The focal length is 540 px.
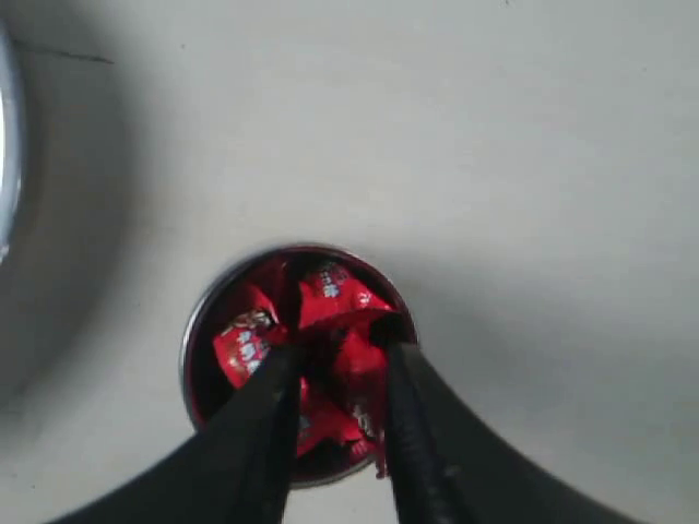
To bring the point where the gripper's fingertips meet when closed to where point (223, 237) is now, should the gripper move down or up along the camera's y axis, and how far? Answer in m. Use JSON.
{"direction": "up", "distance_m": 0.033}

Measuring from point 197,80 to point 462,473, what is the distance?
0.645 ft

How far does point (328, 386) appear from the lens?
149mm

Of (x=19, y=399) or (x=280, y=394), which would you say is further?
(x=19, y=399)

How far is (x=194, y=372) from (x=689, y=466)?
237 millimetres

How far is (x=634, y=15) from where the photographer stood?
0.257 meters

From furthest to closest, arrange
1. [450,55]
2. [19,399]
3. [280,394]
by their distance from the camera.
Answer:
[450,55] → [19,399] → [280,394]

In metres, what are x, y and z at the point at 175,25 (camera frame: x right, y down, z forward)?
(-0.071, -0.088, 0.223)

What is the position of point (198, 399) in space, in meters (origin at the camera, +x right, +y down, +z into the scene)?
(-0.041, 0.044, 0.149)

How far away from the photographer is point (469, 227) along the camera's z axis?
24.0 cm

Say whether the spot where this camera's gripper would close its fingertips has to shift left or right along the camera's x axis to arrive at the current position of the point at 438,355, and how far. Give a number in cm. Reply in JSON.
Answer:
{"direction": "right", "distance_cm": 4.0}

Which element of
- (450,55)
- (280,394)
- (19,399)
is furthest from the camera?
(450,55)

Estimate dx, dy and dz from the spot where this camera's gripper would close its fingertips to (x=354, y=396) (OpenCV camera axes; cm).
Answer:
(0.2, 1.2, 3.0)

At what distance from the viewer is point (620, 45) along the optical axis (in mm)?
255

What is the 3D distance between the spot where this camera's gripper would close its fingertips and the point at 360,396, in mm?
32

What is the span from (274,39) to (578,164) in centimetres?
14.7

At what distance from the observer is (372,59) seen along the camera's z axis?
23.6cm

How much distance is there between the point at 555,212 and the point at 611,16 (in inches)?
3.82

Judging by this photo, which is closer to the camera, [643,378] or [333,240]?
[333,240]

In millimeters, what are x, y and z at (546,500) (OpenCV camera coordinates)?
(23, 30, 63)

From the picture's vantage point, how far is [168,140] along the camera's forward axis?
221mm

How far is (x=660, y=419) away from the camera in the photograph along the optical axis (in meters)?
0.251

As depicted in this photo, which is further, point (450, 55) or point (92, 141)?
point (450, 55)

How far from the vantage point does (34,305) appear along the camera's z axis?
0.690 ft

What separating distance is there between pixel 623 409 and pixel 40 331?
25.1cm

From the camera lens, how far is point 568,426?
0.799 feet

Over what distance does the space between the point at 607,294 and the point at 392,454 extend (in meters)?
0.178
